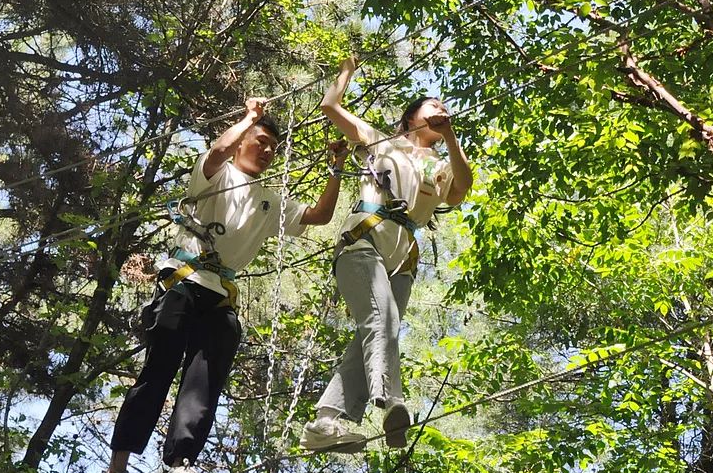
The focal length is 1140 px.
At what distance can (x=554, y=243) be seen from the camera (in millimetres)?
9907

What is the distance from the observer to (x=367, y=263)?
13.3ft

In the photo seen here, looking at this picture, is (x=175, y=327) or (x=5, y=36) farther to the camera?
(x=5, y=36)

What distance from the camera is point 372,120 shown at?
373 inches

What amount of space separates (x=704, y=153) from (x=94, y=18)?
3962 millimetres

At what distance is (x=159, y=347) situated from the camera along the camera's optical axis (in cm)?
412

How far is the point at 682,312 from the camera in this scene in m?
12.0

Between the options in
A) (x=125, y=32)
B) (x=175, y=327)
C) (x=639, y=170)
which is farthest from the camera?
(x=125, y=32)

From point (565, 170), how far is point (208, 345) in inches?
142

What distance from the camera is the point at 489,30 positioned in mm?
7445

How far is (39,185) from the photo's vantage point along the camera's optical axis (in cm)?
828

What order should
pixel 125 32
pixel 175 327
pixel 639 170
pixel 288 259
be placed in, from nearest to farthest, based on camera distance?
pixel 175 327 < pixel 639 170 < pixel 125 32 < pixel 288 259

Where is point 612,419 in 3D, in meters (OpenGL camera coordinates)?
(2.32, -1.66, -10.26)

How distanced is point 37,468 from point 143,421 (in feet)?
14.1

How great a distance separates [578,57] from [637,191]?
191cm

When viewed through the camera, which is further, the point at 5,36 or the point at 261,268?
the point at 261,268

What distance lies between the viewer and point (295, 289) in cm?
1197

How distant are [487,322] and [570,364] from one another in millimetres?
4760

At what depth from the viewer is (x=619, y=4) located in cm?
724

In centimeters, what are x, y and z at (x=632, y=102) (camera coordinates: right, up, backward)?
(150, 73, -618)

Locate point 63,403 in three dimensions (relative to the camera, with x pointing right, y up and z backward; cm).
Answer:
(-221, -126, -857)

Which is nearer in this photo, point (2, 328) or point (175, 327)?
point (175, 327)

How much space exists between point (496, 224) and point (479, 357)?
61.7 inches
